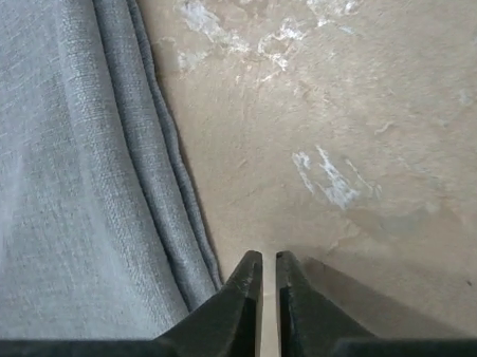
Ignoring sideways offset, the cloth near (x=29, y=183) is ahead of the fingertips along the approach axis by 0.062 meters.
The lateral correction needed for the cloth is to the left.
